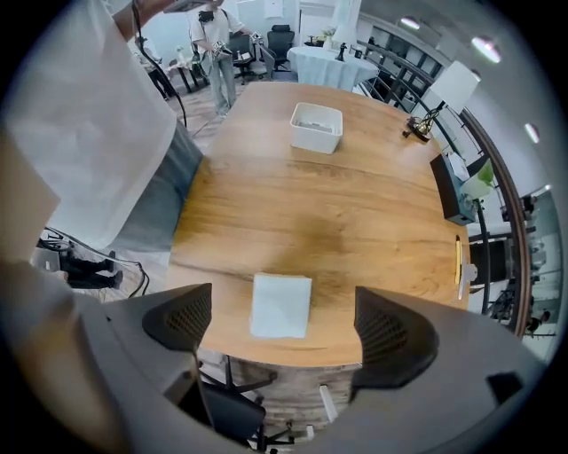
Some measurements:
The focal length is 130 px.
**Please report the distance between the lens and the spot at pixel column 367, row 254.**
Approx. 10.4in.

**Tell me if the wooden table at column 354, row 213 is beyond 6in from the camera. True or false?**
True.

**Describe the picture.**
A fisheye view from above a gripper shows a wooden table holding a folded white cloth, a white bin, a lamp and a dark box, with a person and office chairs in the background.

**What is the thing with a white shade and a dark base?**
It is a table lamp.

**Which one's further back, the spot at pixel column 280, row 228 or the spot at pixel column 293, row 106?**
The spot at pixel column 293, row 106.

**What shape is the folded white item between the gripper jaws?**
Roughly square

